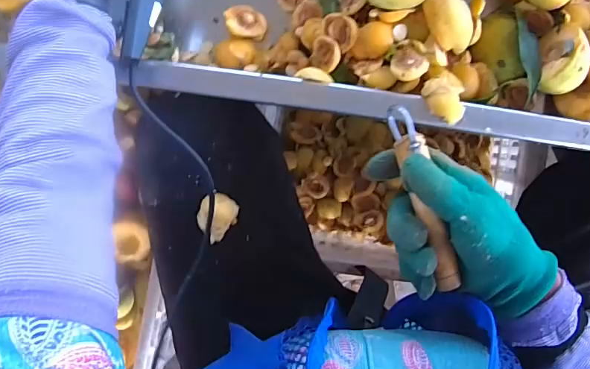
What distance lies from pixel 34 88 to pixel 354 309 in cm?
33.1

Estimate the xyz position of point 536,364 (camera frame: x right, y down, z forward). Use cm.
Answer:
(18.9, 14.7, 30.1)

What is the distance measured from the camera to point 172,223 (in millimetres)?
393

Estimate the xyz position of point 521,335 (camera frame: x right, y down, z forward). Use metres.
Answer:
(0.170, 0.118, 0.300)

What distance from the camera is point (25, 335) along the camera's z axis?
177 millimetres

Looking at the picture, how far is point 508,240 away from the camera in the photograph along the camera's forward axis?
27.7cm

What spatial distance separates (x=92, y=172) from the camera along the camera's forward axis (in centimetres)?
25.8

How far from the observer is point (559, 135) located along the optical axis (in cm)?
33.2

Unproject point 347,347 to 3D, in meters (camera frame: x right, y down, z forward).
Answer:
(0.039, 0.116, 0.308)

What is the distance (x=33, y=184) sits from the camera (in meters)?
0.230

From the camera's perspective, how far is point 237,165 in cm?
39.4

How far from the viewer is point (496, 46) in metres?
0.352

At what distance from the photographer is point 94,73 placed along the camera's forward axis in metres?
0.278
